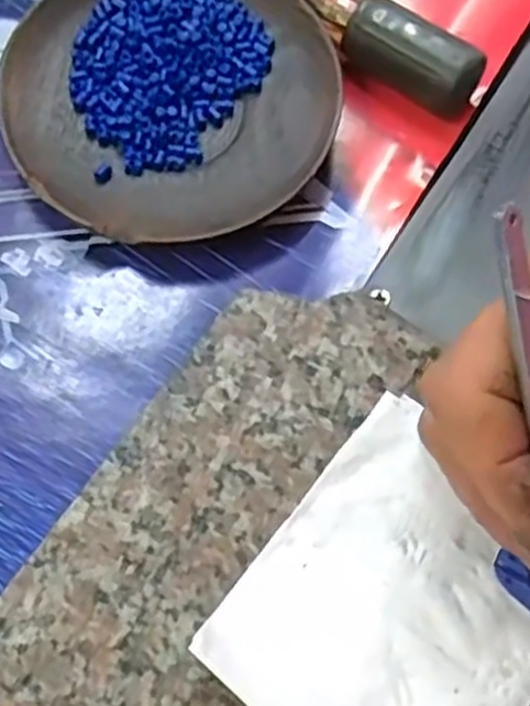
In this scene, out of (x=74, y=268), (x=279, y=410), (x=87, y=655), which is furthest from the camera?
(x=74, y=268)

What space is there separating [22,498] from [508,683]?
148 mm

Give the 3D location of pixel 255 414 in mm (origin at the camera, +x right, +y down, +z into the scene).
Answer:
(-3, 18, 228)

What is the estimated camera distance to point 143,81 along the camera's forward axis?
0.920 feet

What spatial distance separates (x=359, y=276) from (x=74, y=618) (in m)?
0.141

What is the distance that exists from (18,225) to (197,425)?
10.2 cm

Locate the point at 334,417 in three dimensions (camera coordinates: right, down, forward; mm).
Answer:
(20, 19, 228)

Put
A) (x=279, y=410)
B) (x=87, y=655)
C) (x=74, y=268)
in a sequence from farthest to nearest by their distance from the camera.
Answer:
(x=74, y=268), (x=279, y=410), (x=87, y=655)

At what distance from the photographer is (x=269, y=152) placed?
0.910ft

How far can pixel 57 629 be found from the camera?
0.204 m

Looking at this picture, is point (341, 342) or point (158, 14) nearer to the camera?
point (341, 342)

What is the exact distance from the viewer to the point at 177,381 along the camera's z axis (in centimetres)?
23.0

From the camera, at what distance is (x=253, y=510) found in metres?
0.218

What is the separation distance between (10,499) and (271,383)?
88 mm

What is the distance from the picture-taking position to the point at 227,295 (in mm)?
265

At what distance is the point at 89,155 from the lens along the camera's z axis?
0.903ft

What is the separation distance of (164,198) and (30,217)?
0.154ft

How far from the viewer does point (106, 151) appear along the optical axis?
276mm

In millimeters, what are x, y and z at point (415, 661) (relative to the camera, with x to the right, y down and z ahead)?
(39, 81, 206)

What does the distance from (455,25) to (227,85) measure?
98 millimetres

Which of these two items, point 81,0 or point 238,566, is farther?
point 81,0

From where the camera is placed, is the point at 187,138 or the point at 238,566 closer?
the point at 238,566

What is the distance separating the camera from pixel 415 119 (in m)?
0.292
